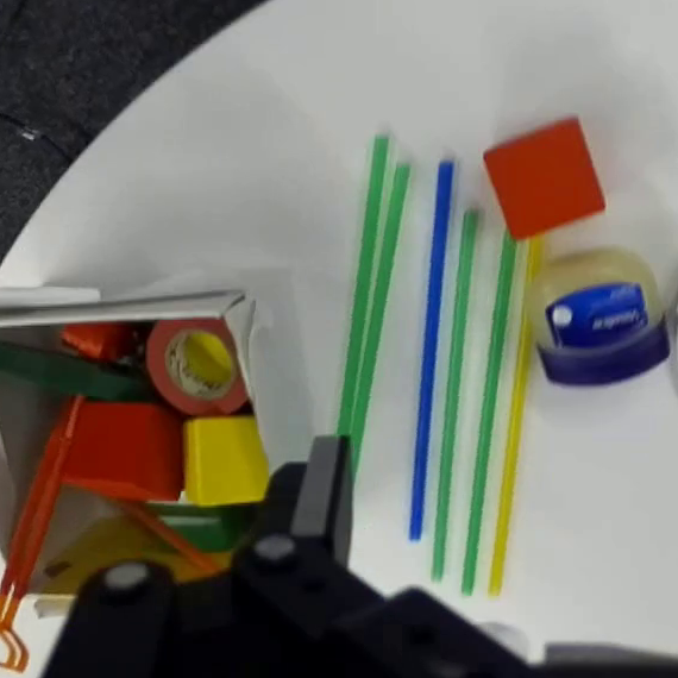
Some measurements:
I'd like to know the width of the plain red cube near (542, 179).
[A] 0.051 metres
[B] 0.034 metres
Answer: A
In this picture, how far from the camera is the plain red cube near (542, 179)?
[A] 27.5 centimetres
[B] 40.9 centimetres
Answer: B
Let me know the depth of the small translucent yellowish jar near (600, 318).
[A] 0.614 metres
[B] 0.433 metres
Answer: B
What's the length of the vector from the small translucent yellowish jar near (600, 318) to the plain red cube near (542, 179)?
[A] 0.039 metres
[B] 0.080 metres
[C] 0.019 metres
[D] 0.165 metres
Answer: B
